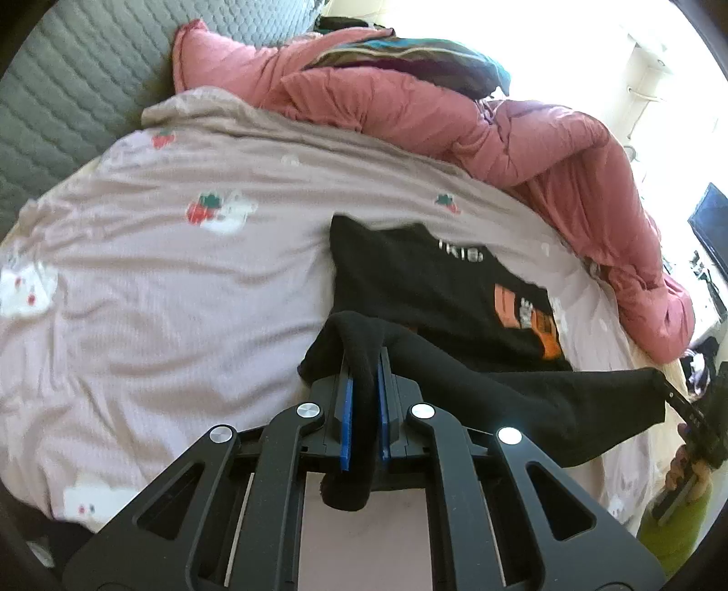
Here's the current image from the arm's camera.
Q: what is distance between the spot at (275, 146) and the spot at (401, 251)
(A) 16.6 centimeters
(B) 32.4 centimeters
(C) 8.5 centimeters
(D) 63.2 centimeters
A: (B)
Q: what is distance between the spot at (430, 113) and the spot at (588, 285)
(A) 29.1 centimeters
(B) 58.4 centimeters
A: (B)
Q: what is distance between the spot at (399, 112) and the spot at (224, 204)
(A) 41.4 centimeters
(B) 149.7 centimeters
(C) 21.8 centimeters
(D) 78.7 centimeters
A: (A)
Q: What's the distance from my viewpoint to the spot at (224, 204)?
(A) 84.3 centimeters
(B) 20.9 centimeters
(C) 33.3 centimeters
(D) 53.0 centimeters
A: (C)
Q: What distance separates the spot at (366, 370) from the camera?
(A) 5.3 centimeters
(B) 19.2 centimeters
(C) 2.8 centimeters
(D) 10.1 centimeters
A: (D)
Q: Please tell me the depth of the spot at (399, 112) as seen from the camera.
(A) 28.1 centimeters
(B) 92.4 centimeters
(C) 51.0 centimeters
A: (C)
